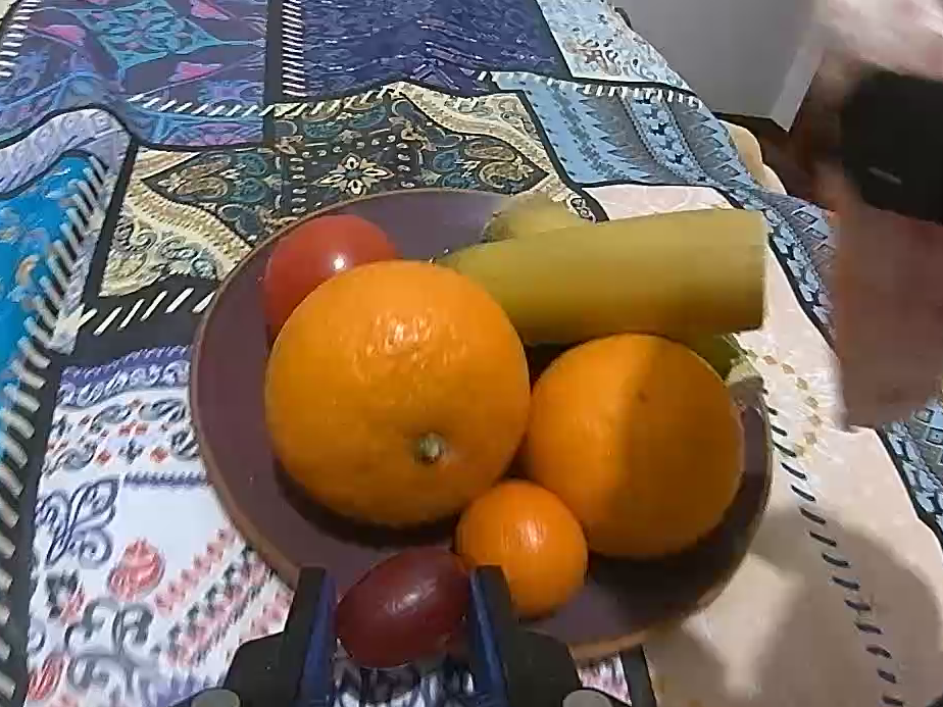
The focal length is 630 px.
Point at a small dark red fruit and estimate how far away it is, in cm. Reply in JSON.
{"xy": [400, 614], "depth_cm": 12.5}
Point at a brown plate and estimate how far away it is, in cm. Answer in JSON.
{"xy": [621, 600], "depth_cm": 15.9}
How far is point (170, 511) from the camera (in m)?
0.168
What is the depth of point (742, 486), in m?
0.181
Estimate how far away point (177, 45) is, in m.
0.351
